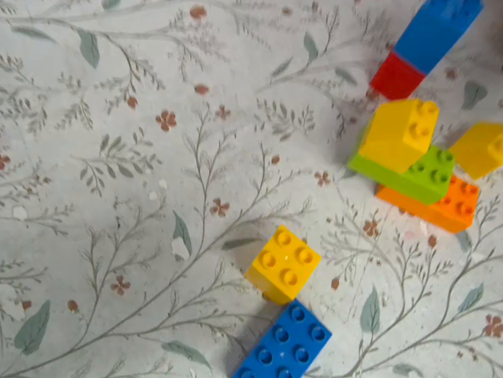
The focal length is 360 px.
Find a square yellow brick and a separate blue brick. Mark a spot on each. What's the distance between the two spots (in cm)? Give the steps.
Square yellow brick: at (285, 263), depth: about 21.7 cm
Separate blue brick: at (274, 365), depth: about 21.5 cm
Offset across the image: about 5.8 cm
Depth offset = 21.7 - 21.5 = 0.2 cm
Distance = sqrt(offset across the image^2 + depth offset^2) = sqrt(5.8^2 + 0.2^2) = 5.8 cm
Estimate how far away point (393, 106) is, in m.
0.228
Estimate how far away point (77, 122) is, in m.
0.275
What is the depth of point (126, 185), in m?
0.262
